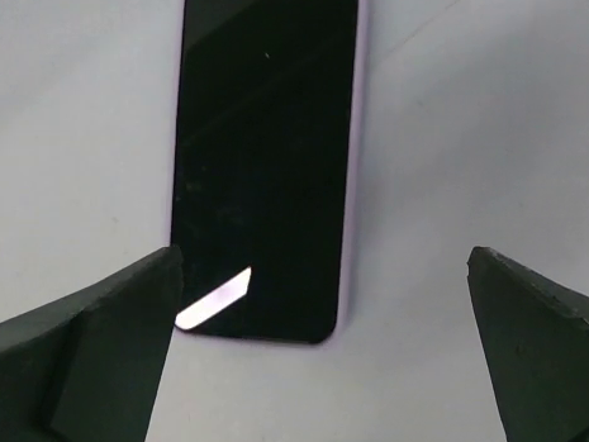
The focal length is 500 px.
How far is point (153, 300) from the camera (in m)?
0.125
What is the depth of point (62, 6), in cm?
21.2
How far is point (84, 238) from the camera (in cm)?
21.5
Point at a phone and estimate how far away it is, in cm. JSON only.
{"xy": [274, 38], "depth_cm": 20.4}
